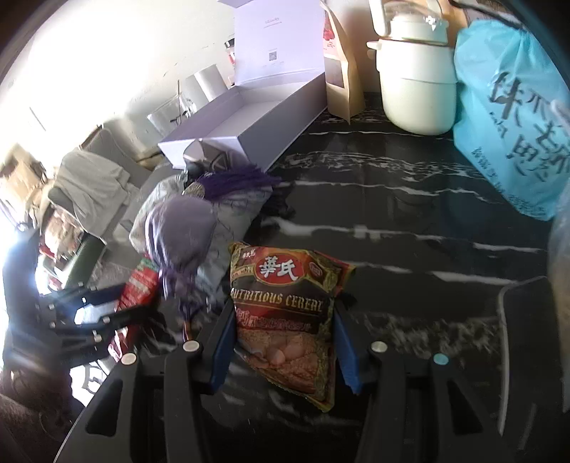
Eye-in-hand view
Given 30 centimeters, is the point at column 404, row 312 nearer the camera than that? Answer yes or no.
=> yes
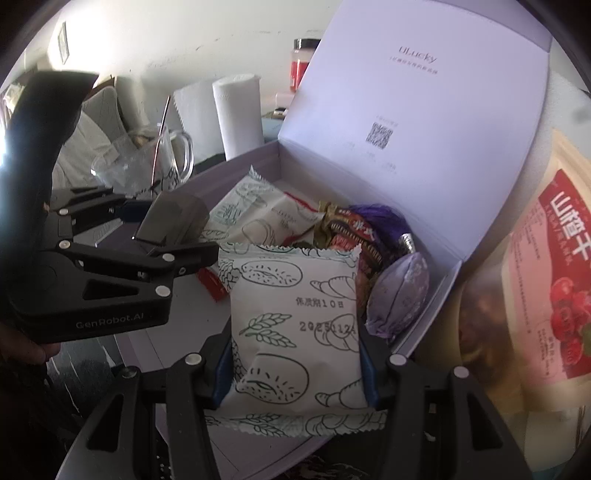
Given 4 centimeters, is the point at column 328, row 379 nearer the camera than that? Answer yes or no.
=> no
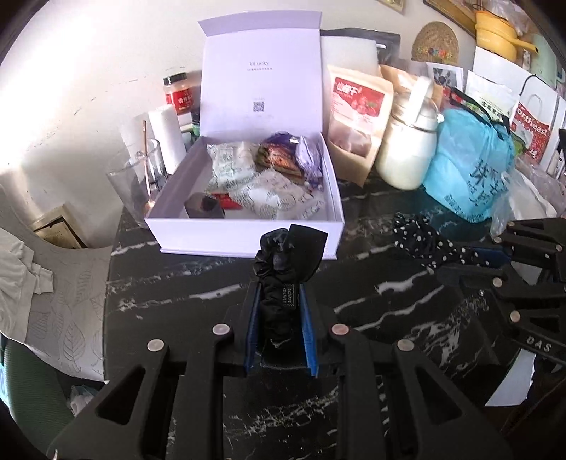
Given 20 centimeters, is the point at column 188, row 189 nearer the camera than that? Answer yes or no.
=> no
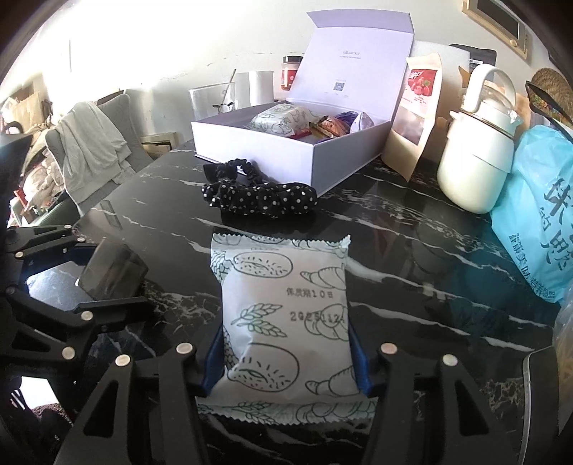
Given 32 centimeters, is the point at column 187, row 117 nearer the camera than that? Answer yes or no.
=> no
